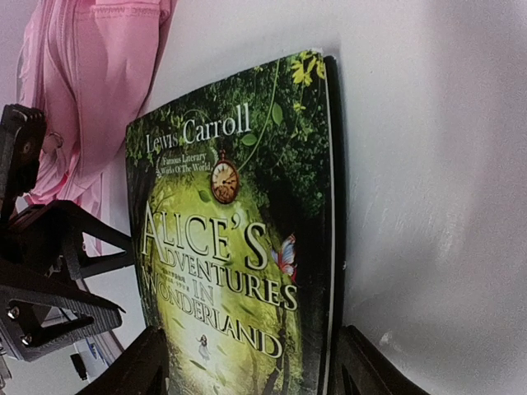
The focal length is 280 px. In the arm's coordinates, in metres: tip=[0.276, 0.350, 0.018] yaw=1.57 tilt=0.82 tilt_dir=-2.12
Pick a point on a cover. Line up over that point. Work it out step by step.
Cover: at (247, 337)
Spot straight below the gripper: (279, 330)
Error right in the image: about -0.018 m
Error up in the image: about -0.011 m
Image right, in the arm's axes = (cos(yaw), sin(yaw)) = (cos(1.57), sin(1.57)) = (0.001, 1.000)
Image up, in the arm's axes = (-sin(yaw), cos(yaw)) = (-1.000, 0.001)
Move = error right * image right + error up * image up = -0.018 * (0.001, 1.000) + (-0.011) * (-1.000, 0.001) = (0.011, -0.018) m
New position = tip + move = (0.276, 0.350) + (0.011, -0.018) = (0.287, 0.332) m
Length of the move = sqrt(0.011^2 + (-0.018)^2) = 0.021 m
Lined up before moving (within 0.02 m)? 0.021 >= 0.02, so no
